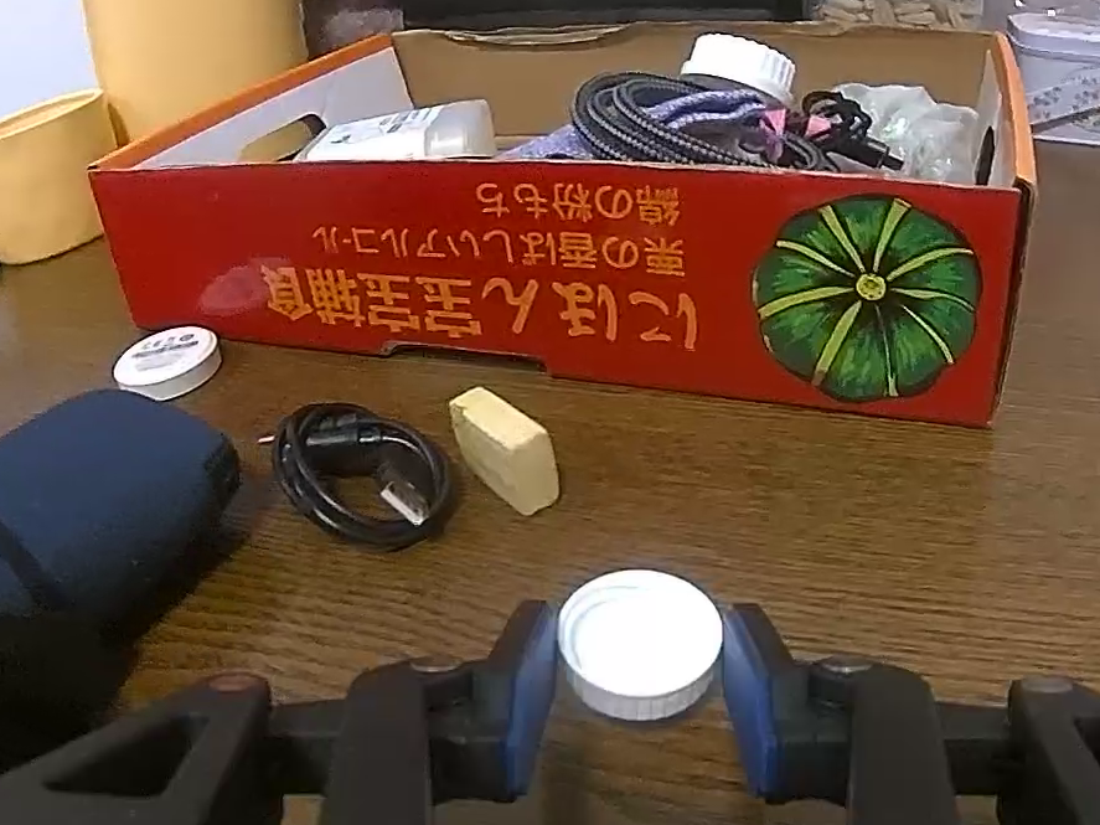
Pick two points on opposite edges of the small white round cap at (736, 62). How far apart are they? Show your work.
Real size ≈ 3.6 cm
Edges: (691, 50), (794, 79)
Apparent size = √((794 - 691)² + (79 - 50)²) = 107 px
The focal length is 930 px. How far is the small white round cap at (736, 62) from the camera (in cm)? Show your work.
Depth = focal length · real size / apparent size = 930 · 3.6 / 107 = 31.3 cm
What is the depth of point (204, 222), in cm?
28.9
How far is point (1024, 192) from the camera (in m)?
0.206
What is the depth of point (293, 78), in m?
0.403
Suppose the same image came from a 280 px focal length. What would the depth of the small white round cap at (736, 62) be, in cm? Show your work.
Depth = focal length · real size / apparent size = 280 · 3.6 / 107 = 9.4 cm
